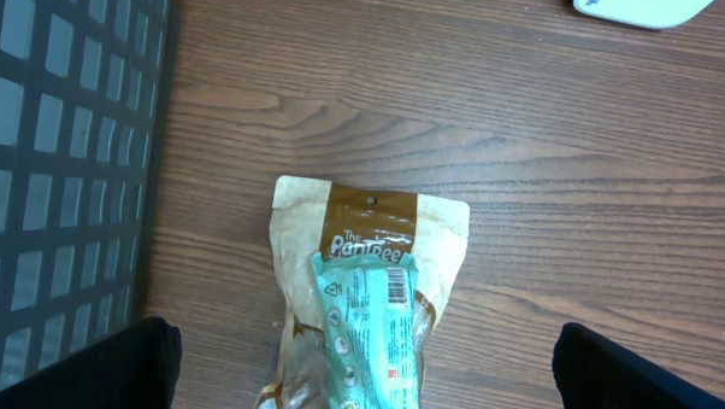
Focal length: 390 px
Compute the depth of point (60,220) in camera coordinates. (in mm) -> 192
How far is point (511,316) from me, looking through this camera (mm)? -> 313
Which sits in front relative to the camera, point (581,375) or point (101,311)? -> point (581,375)
How far does the camera sit from point (493,227) (mm)? -> 314
Estimate depth: point (369,292). (in mm) -> 266
Give the depth of point (5,304) relative to the camera. (in mm) -> 165
For the log: distance between point (5,304) and point (101,311) (mm)? -> 77
